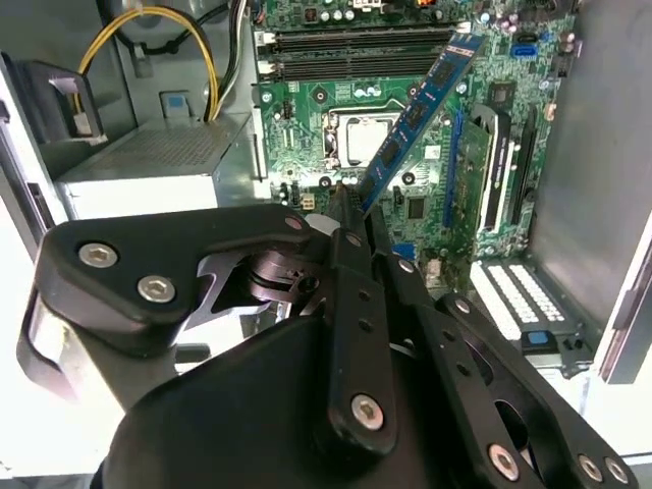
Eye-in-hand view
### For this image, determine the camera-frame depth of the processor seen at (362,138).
0.335 meters

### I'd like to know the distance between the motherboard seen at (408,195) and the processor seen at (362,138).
0.070 meters

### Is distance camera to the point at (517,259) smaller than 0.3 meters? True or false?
False

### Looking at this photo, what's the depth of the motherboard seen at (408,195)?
0.368 meters

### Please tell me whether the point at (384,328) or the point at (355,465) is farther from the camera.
The point at (384,328)

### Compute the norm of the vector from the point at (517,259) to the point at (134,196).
0.350 meters

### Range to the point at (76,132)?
0.200 meters

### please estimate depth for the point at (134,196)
0.212 meters

